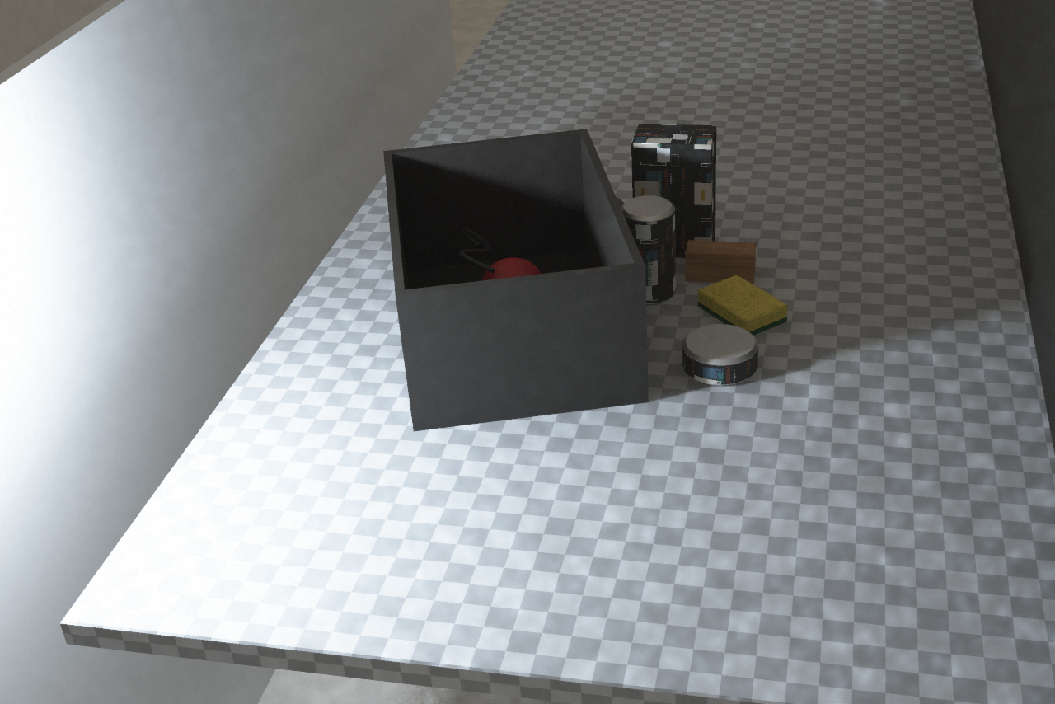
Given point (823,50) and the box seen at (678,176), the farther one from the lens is point (823,50).
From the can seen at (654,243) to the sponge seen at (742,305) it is 0.13 m.
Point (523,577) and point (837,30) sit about 1.57 m from each other.
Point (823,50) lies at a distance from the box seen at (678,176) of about 0.82 m.
